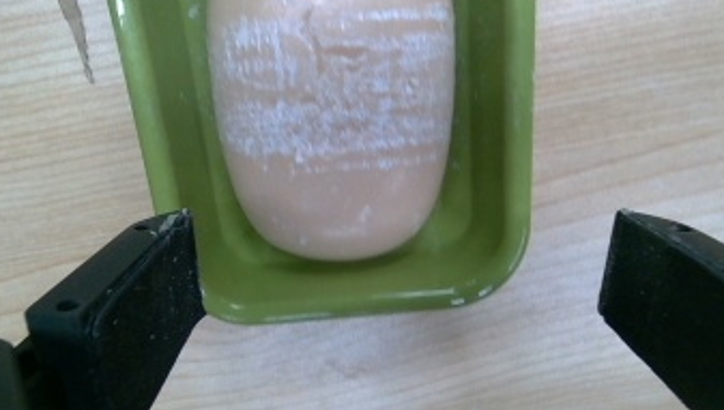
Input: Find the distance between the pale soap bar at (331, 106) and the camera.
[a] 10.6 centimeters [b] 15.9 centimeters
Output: [a] 10.6 centimeters
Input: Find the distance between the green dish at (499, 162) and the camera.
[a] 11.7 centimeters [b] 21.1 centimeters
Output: [a] 11.7 centimeters
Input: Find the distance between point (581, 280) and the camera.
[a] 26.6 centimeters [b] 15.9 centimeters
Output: [b] 15.9 centimeters
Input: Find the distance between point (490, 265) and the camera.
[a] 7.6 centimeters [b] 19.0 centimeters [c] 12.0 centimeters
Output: [c] 12.0 centimeters
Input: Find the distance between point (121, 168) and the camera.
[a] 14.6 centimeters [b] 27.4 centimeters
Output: [a] 14.6 centimeters
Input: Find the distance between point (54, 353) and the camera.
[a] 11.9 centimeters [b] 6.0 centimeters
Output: [b] 6.0 centimeters
